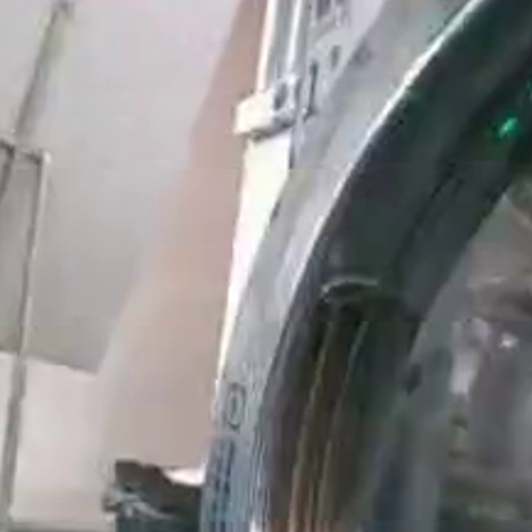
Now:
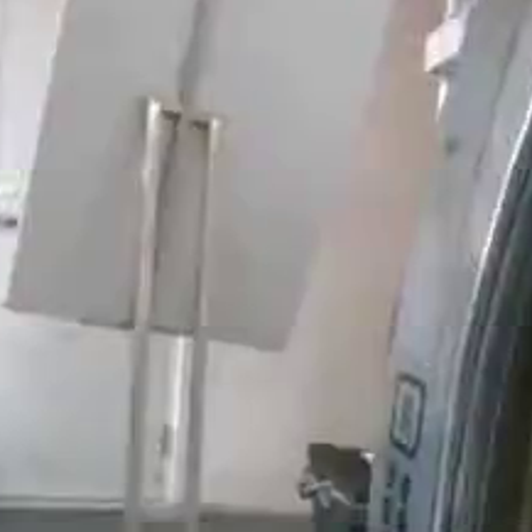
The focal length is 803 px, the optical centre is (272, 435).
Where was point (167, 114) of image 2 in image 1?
[4, 145]
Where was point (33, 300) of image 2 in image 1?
out of view
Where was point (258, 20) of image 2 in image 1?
[95, 74]
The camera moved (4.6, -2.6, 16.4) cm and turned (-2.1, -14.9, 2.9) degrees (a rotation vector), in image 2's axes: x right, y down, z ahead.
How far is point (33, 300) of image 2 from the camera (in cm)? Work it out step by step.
Same point in image 1: out of view, so can't triangulate
Depth: about 133.0 cm
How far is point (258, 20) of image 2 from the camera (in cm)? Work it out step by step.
Same point in image 1: (95, 74)
Lens distortion: small
Without the rotation = (95, 74) rotated by (2.1, 14.9, -2.9) degrees = (287, 52)
Parallax in y = 52 - 20 = 32 px
Pixels from centre = 52 - 435 = -383 px
Depth = (focal length * move down - pixels from centre * move ahead) / parallax = (803 * (-2.6) - (-383) * 16.4) / 32 = (-2087.8 - (-6281.2)) / 32 = 4193.4 / 32 = 131.0 cm
